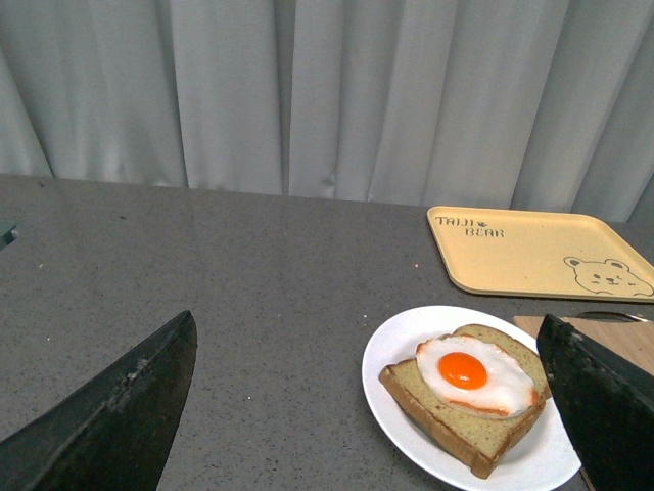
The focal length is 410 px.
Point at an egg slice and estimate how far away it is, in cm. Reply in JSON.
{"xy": [471, 373], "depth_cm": 35.9}
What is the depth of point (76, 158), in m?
0.745
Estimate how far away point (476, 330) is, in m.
0.397
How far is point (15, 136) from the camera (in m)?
0.710
